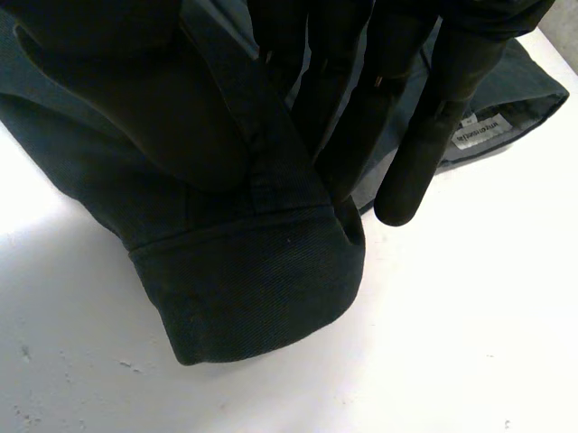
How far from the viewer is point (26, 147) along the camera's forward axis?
13.3cm

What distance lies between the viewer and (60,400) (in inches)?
4.45

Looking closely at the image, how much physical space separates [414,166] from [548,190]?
11.32 inches

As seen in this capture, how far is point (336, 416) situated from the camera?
0.496 feet

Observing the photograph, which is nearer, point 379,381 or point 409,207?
point 409,207

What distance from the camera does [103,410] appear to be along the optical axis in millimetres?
117

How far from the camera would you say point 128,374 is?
0.12 meters

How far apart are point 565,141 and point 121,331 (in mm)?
494

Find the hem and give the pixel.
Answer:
(263, 244)

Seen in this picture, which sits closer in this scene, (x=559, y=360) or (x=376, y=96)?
(x=376, y=96)

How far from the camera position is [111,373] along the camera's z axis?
4.78 inches

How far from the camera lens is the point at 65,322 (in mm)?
121

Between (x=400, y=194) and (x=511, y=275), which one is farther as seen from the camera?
(x=511, y=275)

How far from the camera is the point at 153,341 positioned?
13.0cm

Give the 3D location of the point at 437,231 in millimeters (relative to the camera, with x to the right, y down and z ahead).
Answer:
(99, 12, 233)

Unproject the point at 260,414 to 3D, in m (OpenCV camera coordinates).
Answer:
(-0.010, 0.078, 0.138)

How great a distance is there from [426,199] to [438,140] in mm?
126

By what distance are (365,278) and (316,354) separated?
5.0cm
